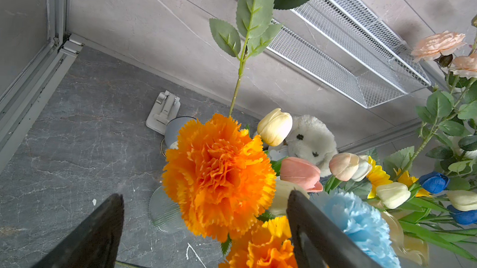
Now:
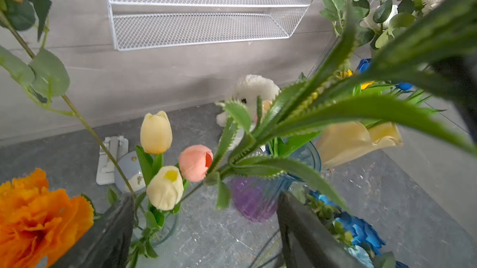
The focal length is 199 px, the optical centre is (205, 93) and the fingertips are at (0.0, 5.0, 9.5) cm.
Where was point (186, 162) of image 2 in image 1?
[296, 170]
